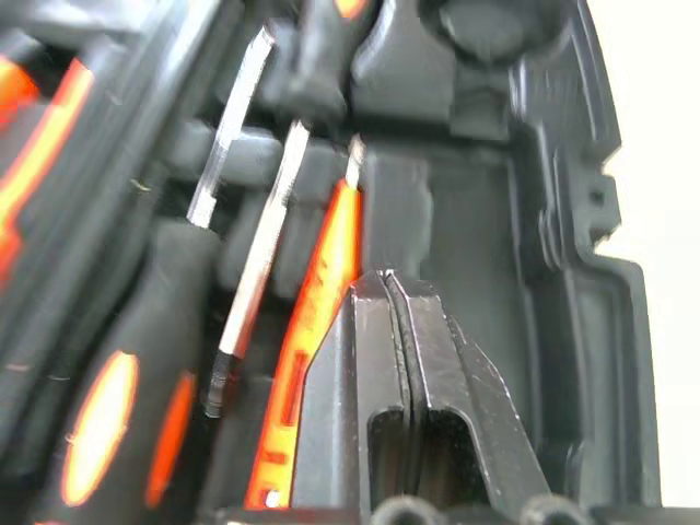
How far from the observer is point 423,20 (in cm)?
16.6

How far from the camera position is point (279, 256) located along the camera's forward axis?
0.12 m

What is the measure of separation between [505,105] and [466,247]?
0.187 ft

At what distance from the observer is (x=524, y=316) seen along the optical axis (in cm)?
13.0

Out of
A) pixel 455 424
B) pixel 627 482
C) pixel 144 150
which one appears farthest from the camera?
pixel 144 150

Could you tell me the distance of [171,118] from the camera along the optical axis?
0.14 meters

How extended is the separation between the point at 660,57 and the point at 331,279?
0.16m

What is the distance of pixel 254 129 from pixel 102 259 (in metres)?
0.07

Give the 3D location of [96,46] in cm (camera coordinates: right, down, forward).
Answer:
(-9.0, -7.8, 15.3)

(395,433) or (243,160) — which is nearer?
(395,433)

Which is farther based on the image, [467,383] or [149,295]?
[149,295]

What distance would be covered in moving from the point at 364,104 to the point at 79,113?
0.302 ft

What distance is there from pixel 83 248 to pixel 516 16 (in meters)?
0.17

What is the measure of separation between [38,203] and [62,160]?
0.02 metres

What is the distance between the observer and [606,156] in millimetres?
131

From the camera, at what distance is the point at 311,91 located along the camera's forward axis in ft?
0.47

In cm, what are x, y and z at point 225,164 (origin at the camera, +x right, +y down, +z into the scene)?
(-3.8, -3.1, 13.4)

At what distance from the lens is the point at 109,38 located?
0.15 m

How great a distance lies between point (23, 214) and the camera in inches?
4.70

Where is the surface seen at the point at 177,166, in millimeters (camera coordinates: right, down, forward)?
(-54, -31, 135)

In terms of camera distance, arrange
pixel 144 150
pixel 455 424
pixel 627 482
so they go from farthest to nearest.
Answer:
pixel 144 150, pixel 627 482, pixel 455 424

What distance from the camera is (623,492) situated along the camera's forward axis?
3.66 inches
